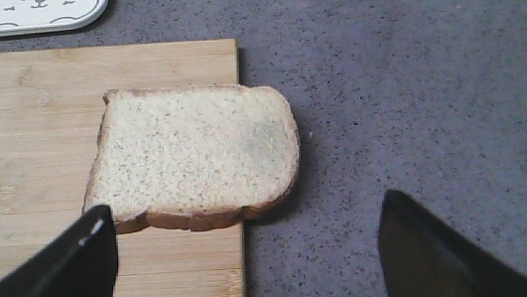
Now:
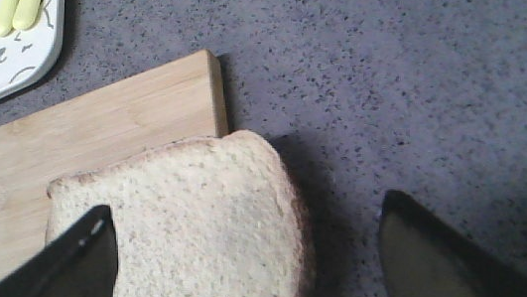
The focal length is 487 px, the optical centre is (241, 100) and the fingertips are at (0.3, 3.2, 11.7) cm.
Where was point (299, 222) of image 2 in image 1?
[298, 141]
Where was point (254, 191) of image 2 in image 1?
[270, 121]
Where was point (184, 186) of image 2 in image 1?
[219, 110]
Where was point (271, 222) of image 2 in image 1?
[280, 139]
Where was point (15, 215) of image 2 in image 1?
[58, 112]
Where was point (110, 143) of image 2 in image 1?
[150, 80]
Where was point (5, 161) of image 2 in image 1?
[49, 74]
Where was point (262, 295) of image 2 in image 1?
[269, 176]
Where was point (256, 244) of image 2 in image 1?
[268, 149]
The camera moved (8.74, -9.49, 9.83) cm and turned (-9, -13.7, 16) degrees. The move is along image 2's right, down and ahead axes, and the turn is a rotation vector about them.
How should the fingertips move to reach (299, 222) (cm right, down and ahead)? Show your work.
Match in image 1: (298, 141)
Lens distortion: small
With the camera's turn undone = (298, 141) rotated by (9, 13.7, -16) degrees = (420, 30)
Disparity in y = 30 − 222 = -192 px
Pixels from centre = 30 − 100 = -70 px
Depth = (focal length × move down − pixels from centre × move ahead) ÷ disparity = (487 × (-9.49) − (-70) × 9.83) ÷ (-192) = (-4621.63 − (-688.1)) ÷ (-192) = -3933.53 ÷ (-192) = 20.5 cm
Right of the camera = (x − centre x) × depth ÷ focal length = (299 − 241) × 20.5 ÷ 487 = 2.4 cm
Down from the camera = (y − centre y) × depth ÷ focal length = (222 − 100) × 20.5 ÷ 487 = 5.1 cm
From the fingertips = (right, down, depth) − fingertips = (2.4, 5.1, 20.5) − (0.3, 3.2, 11.7) = (2.1, 1.9, 8.8) cm
Between the fingers? no
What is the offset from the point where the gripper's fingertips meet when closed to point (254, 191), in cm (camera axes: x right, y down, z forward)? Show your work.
Match in image 1: (270, 121)
Lens distortion: small
With the camera's turn undone = (270, 121) rotated by (9, 13.7, -16) degrees = (384, 18)
Disparity in y = 18 − 191 = -173 px
Pixels from centre = 18 − 100 = -82 px
Depth = (focal length × move down − pixels from centre × move ahead) ÷ disparity = (487 × (-9.49) − (-82) × 9.83) ÷ (-173) = (-4621.63 − (-806.06)) ÷ (-173) = -3815.57 ÷ (-173) = 22.1 cm
Right of the camera = (x − centre x) × depth ÷ focal length = (254 − 241) × 22.1 ÷ 487 = 0.6 cm
Down from the camera = (y − centre y) × depth ÷ focal length = (191 − 100) × 22.1 ÷ 487 = 4.1 cm
From the fingertips = (right, down, depth) − fingertips = (0.6, 4.1, 22.1) − (0.3, 3.2, 11.7) = (0.3, 0.9, 10.4) cm
Between the fingers? no
